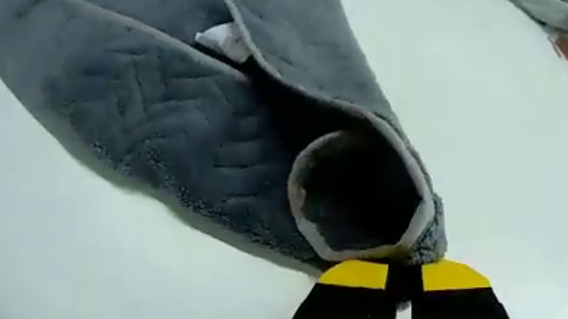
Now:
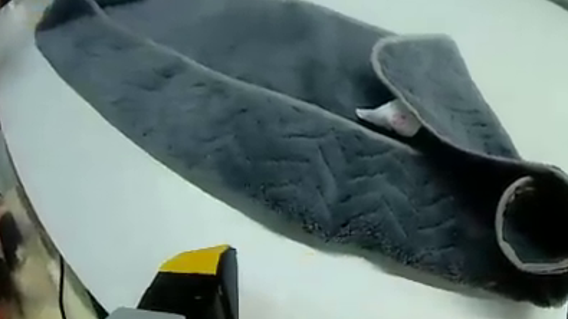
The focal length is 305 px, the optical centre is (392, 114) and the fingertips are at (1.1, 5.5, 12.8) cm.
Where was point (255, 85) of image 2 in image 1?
[103, 8]
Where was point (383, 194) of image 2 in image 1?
[185, 121]
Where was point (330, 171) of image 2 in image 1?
[139, 91]
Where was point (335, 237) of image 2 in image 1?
[121, 166]
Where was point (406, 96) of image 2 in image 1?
[246, 20]
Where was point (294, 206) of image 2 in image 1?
[89, 125]
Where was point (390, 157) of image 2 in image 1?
[209, 82]
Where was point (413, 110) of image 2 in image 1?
[245, 32]
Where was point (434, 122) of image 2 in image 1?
[273, 48]
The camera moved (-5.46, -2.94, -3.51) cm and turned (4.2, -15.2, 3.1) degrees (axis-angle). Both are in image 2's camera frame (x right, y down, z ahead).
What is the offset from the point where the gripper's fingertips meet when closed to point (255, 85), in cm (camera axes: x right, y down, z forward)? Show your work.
Same point in image 1: (103, 8)
Lens distortion: too large to triangulate
Depth by eye ~ 22.0 cm
Right of the camera ~ -10.7 cm
Down from the camera ~ -2.3 cm
Offset = (right, down, depth) - fingertips = (-10.7, -2.3, 22.0) - (1.1, 5.5, 12.8) = (-11.8, -7.8, 9.2) cm
Between the fingers? no
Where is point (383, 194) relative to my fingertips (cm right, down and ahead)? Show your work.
Same point in image 1: (185, 121)
Lens distortion: too large to triangulate
Depth by eye ~ 16.7 cm
Right of the camera = (x - centre x) * depth / focal length = (383 - 392) * 16.7 / 305 = -0.5 cm
Down from the camera = (y - centre y) * depth / focal length = (194 - 114) * 16.7 / 305 = 4.4 cm
Offset = (right, down, depth) - fingertips = (-0.5, 4.4, 16.7) - (1.1, 5.5, 12.8) = (-1.6, -1.1, 3.9) cm
Between the fingers? no
